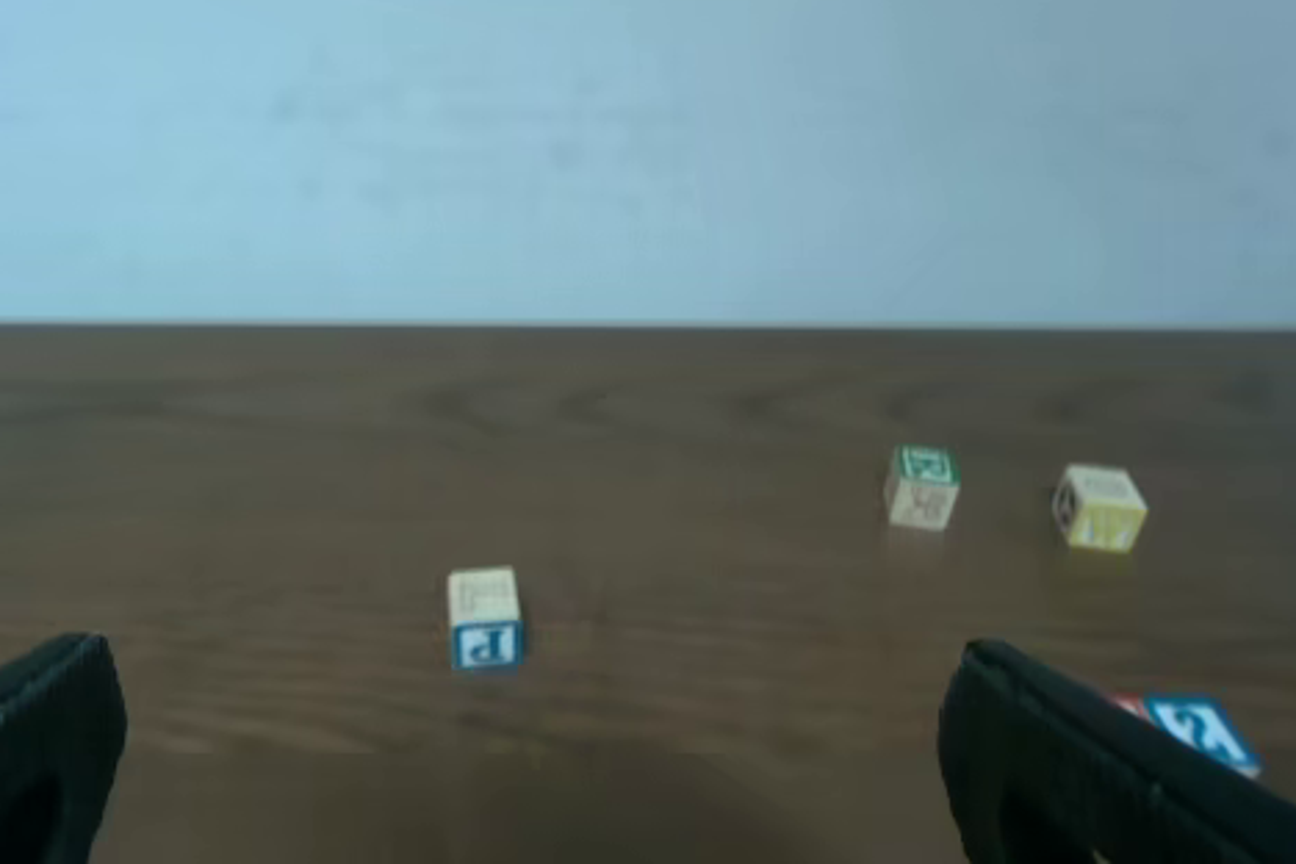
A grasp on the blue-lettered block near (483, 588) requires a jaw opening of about 3 cm.
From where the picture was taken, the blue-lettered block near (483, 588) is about 40 cm away.
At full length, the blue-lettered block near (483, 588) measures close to 4 cm.
